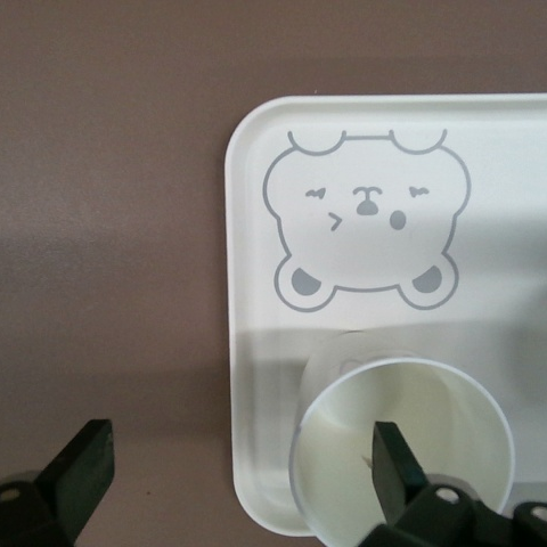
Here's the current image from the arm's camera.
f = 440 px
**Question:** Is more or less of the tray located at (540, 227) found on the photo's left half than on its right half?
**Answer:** less

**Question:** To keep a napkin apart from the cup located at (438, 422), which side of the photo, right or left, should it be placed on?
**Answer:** left

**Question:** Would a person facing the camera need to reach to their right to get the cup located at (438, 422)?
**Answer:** no

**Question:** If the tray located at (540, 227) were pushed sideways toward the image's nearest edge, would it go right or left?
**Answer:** right

